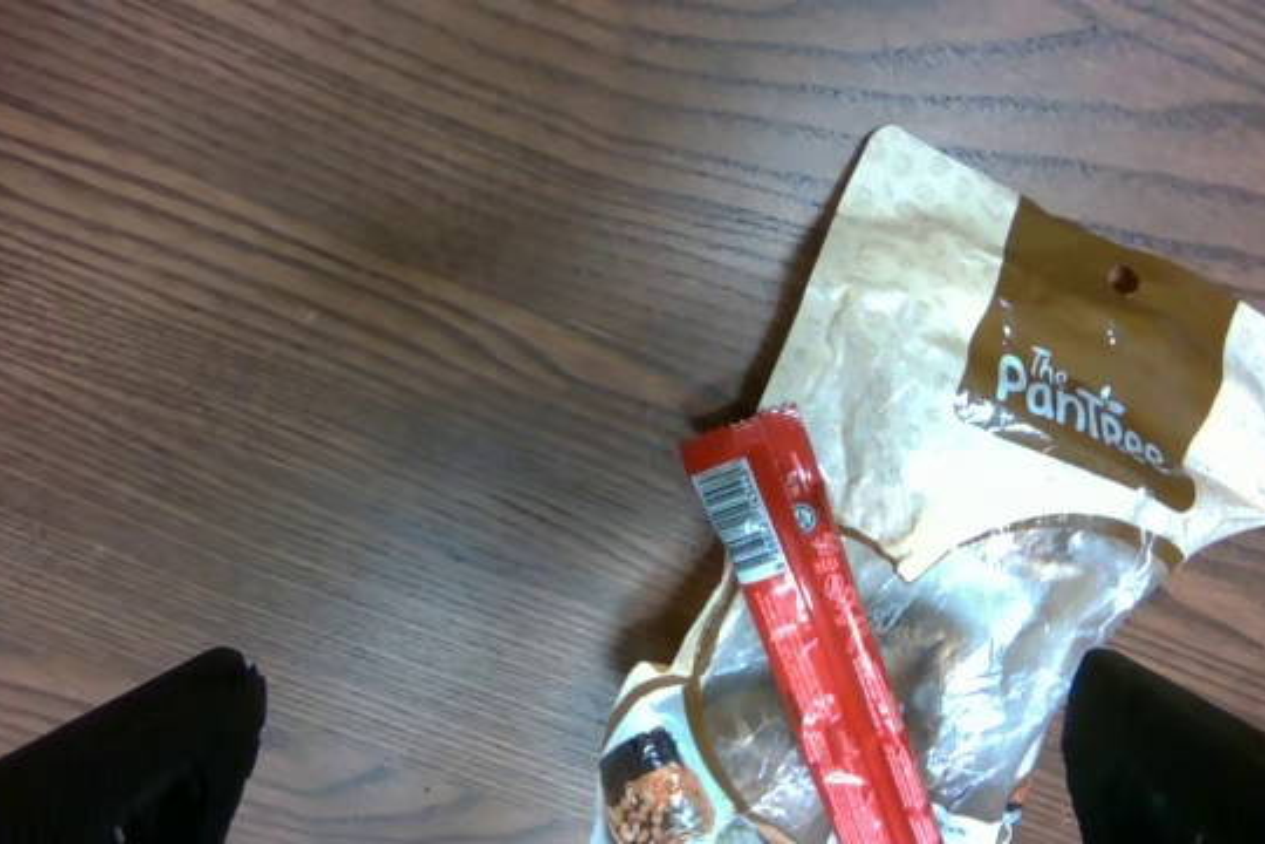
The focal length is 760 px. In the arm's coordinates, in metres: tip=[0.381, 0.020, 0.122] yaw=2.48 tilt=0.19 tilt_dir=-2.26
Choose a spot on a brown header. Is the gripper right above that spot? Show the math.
Brown header: pixel (1097, 348)
Going straight down, the gripper lands at: (644, 426)
Error right in the picture ~ 0.115 m
Error up in the picture ~ 0.028 m
Picture right, in the arm's axes = (cos(yaw), sin(yaw)) = (cos(2.48), sin(2.48)) = (-0.789, 0.614)
Picture up, in the arm's axes = (-sin(yaw), cos(yaw)) = (-0.614, -0.789)
Move = error right * picture right + error up * picture up = 0.115 * (-0.789, 0.614) + 0.028 * (-0.614, -0.789) = (-0.108, 0.049) m
Target = tip + move = (0.381, 0.020) + (-0.108, 0.049) = (0.273, 0.069) m
Length of the move = sqrt((-0.108)**2 + 0.049**2) = 0.119 m
Lined up (within 0.02 m)? 0.119 >= 0.02, so no
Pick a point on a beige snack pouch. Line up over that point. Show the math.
Beige snack pouch: pixel (1064, 409)
Going straight down, the gripper lands at: (644, 426)
Error right in the picture ~ 0.106 m
Error up in the picture ~ 0.013 m
Picture right, in the arm's axes = (cos(yaw), sin(yaw)) = (cos(2.48), sin(2.48)) = (-0.789, 0.614)
Picture up, in the arm's axes = (-sin(yaw), cos(yaw)) = (-0.614, -0.789)
Move = error right * picture right + error up * picture up = 0.106 * (-0.789, 0.614) + 0.013 * (-0.614, -0.789) = (-0.092, 0.055) m
Target = tip + move = (0.381, 0.020) + (-0.092, 0.055) = (0.289, 0.075) m
Length of the move = sqrt((-0.092)**2 + 0.055**2) = 0.107 m
Lined up already (within 0.02 m)? 0.107 >= 0.02, so no
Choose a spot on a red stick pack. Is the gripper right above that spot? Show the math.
Red stick pack: pixel (753, 467)
Going straight down, the gripper lands at: (644, 426)
Error right in the picture ~ 0.029 m
Error up in the picture ~ -0.006 m
Picture right, in the arm's axes = (cos(yaw), sin(yaw)) = (cos(2.48), sin(2.48)) = (-0.789, 0.614)
Picture up, in the arm's axes = (-sin(yaw), cos(yaw)) = (-0.614, -0.789)
Move = error right * picture right + error up * picture up = 0.029 * (-0.789, 0.614) + (-0.006) * (-0.614, -0.789) = (-0.019, 0.023) m
Target = tip + move = (0.381, 0.020) + (-0.019, 0.023) = (0.362, 0.043) m
Length of the move = sqrt((-0.019)**2 + 0.023**2) = 0.030 m
Lined up (within 0.02 m)? 0.030 >= 0.02, so no
